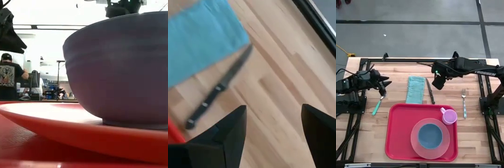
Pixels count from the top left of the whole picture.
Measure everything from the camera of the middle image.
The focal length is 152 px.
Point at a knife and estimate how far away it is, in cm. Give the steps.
Pixel: (216, 91)
Opposite edges: (186, 128), (252, 49)
Size in pixels = sqrt((252 - 186)**2 + (128 - 49)**2) = 103 px
Actual size ~ 20.4 cm
Distance = focal length * actual size / size in pixels = 152 * 20.4 / 103 = 30.1 cm
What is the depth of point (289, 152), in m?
0.32
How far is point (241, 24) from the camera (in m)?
0.32
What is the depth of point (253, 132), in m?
0.31
